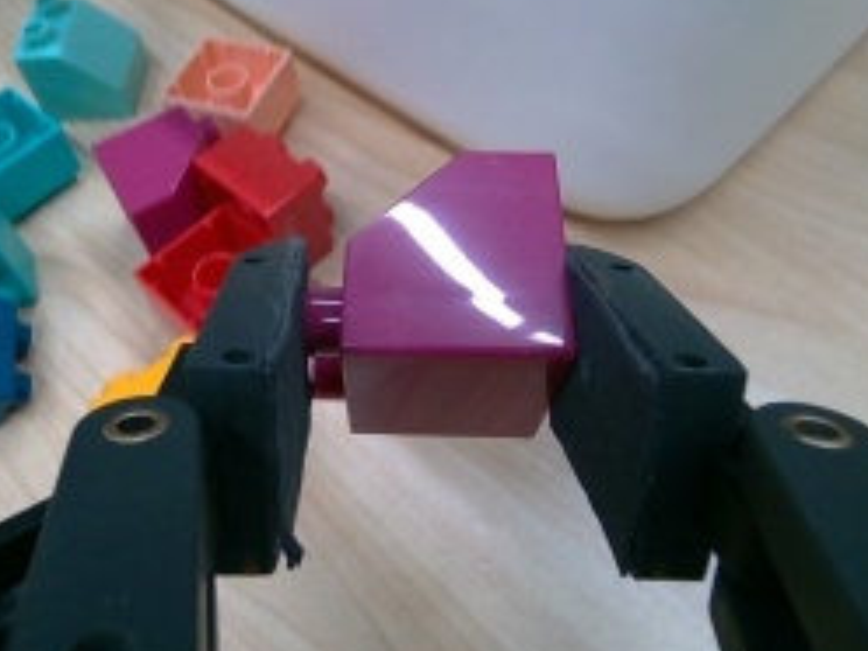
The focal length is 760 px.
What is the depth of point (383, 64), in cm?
22.6
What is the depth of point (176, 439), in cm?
6.8
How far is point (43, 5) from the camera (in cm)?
25.5
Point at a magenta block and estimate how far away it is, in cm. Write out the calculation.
Location: (456, 313)
Edge pixels: (344, 295), (565, 295)
Size in the image = 565 - 344 = 221 px
Real size: about 2.8 cm
Depth = focal length * real size / size in the image = 760 * 2.8 / 221 = 9.6 cm
